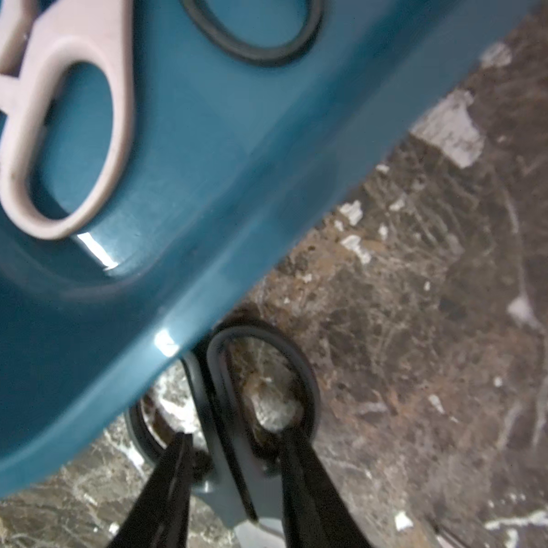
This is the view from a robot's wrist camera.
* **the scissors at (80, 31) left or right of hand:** Left.
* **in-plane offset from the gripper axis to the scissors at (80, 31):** Left 0.04 m, then up 0.10 m.
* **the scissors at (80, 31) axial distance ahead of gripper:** 0.03 m.
